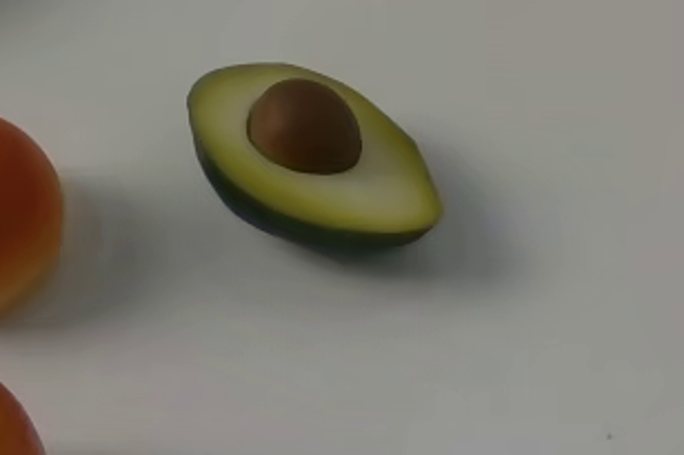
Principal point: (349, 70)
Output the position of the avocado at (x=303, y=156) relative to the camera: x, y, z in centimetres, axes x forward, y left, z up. (42.5, 1.4, -2.7)
